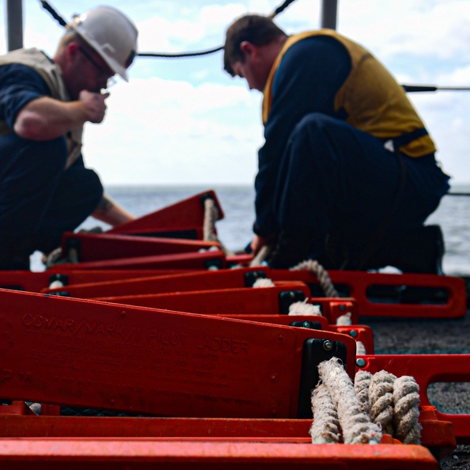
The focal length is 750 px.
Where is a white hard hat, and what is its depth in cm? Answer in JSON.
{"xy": [108, 36], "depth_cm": 231.2}
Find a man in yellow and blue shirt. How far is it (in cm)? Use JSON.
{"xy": [335, 153], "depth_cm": 196.3}
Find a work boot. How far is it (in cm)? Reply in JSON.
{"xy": [392, 252], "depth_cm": 217.9}
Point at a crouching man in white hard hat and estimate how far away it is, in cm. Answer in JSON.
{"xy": [20, 146], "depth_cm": 203.4}
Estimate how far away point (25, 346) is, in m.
1.038
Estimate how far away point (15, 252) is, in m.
2.117
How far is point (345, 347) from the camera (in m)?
1.053
